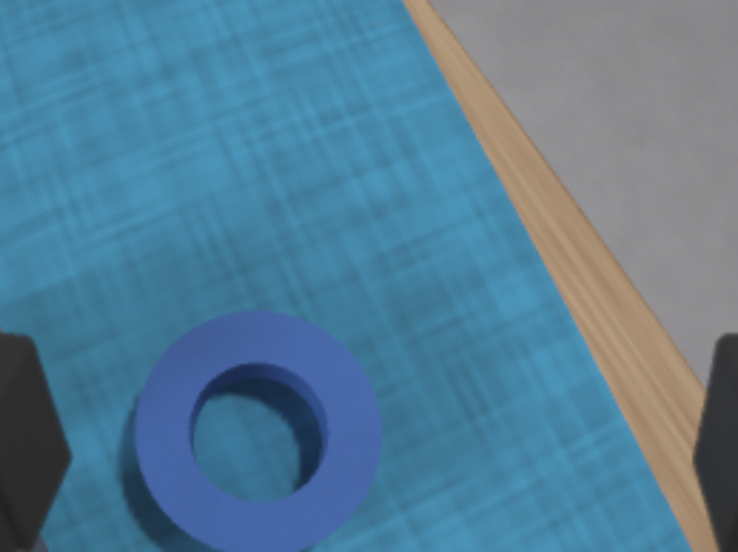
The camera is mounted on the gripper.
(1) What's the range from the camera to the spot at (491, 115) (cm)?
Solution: about 25.5 cm
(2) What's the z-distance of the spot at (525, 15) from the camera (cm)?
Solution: about 100.3 cm
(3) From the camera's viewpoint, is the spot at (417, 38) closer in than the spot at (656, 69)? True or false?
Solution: true
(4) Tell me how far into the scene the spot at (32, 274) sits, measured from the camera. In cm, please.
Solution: about 22.3 cm
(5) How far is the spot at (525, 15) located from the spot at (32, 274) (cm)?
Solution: about 87.9 cm
